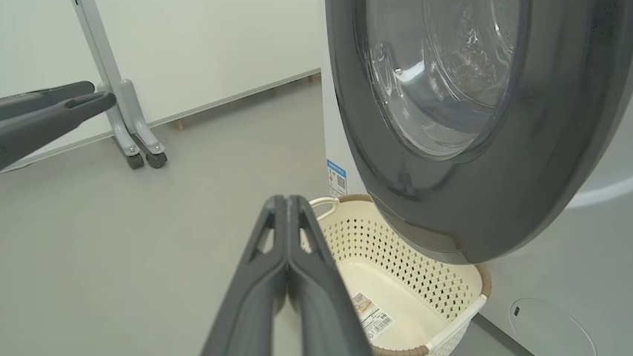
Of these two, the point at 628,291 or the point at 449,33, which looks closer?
the point at 628,291

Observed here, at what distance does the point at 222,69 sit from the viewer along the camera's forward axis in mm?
1256

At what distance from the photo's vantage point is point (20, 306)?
25.83 inches

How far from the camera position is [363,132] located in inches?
22.23

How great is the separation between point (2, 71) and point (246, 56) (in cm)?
75.4

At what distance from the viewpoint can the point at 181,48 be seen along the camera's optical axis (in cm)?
116.7

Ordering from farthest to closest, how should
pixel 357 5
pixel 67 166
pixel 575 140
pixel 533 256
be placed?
pixel 67 166 > pixel 357 5 > pixel 533 256 > pixel 575 140

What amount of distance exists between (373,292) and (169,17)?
101.7 centimetres

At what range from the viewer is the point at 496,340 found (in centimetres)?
58.1

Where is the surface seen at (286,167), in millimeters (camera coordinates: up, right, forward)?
(30, -90, 1049)

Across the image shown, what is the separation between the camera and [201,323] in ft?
2.03

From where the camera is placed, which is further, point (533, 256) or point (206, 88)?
point (206, 88)

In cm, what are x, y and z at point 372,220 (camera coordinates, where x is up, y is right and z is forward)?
(-7.9, 10.0, 67.3)

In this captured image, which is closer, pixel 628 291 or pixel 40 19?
pixel 628 291

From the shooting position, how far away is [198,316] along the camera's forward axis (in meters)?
0.64

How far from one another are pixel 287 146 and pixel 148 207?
455mm

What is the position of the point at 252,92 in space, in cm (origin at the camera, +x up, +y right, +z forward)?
(32.1, -24.1, 135.8)

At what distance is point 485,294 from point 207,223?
61.7cm

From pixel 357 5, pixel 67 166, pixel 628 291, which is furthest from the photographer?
pixel 67 166

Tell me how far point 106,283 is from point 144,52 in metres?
0.76

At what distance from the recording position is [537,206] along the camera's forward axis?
0.815ft

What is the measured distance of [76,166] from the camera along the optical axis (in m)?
1.13

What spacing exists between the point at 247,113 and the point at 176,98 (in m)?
0.27
